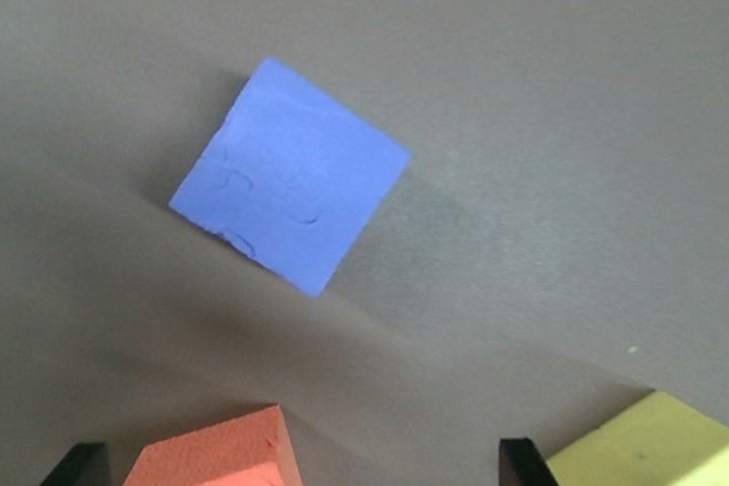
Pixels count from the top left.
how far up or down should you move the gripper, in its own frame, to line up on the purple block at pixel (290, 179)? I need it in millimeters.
Up 63 millimeters.
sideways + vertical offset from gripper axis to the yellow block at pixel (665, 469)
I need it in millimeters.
Right 127 millimeters / down 44 millimeters.
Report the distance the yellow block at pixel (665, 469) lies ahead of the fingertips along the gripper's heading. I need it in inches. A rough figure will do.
Approximately 3 inches.
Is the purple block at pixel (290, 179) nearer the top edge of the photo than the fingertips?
Yes.
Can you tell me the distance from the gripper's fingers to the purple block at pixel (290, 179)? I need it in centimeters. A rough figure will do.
Approximately 9 centimeters.
